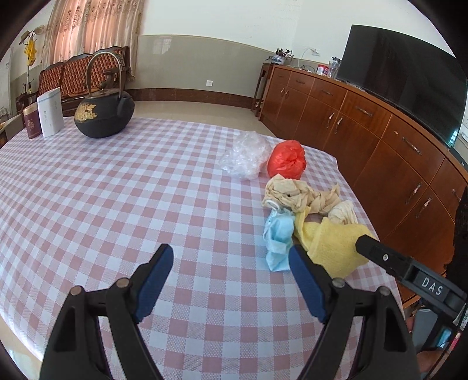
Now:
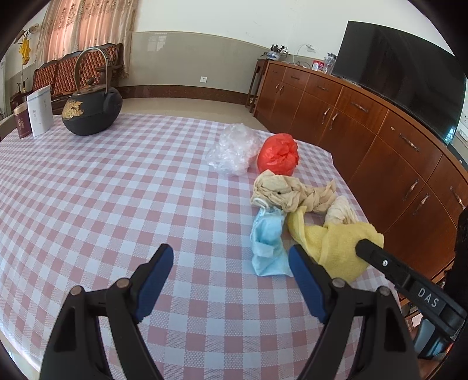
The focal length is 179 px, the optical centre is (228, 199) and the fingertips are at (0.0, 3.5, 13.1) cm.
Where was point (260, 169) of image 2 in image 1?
[270, 173]
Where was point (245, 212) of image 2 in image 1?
[257, 214]
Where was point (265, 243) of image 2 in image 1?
[278, 240]
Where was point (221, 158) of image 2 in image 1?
[235, 163]
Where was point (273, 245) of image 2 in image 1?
[285, 243]
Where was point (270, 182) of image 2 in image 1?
[280, 185]
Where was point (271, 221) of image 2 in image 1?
[284, 221]
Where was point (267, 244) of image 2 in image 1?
[280, 242]
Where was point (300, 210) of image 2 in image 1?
[304, 211]
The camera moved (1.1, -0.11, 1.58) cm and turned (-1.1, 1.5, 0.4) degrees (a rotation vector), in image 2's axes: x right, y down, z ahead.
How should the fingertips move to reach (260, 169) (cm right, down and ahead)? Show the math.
Match in image 1: (270, 173)
Lens distortion: small
Without the rotation = (270, 173) rotated by (1.1, -1.5, -0.4) degrees = (265, 169)
Shift in x = 265 - 260 = 5 px, too small to triangulate
Estimated depth ≈ 25.4 cm
Right of the camera ≈ 4.6 cm
Down from the camera ≈ -4.4 cm
Offset = (right, down, depth) - fingertips = (4.6, -4.4, 25.4) - (0.0, 3.5, 13.1) = (4.6, -7.9, 12.3) cm
Between the fingers? no
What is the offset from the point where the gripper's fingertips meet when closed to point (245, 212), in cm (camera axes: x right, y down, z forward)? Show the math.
Match in image 1: (257, 214)
Lens distortion: small
Without the rotation = (257, 214) rotated by (1.1, -1.5, -0.4) degrees = (252, 210)
Shift in x = 252 - 245 = 7 px, too small to triangulate
Estimated depth ≈ 21.0 cm
Right of the camera = (x - centre x) · depth / focal length = (245 - 228) · 21.0 / 179 = 2.0 cm
Down from the camera = (y - centre y) · depth / focal length = (212 - 199) · 21.0 / 179 = 1.5 cm
Offset = (right, down, depth) - fingertips = (2.0, 1.5, 21.0) - (0.0, 3.5, 13.1) = (2.0, -2.0, 7.9) cm
Between the fingers? no
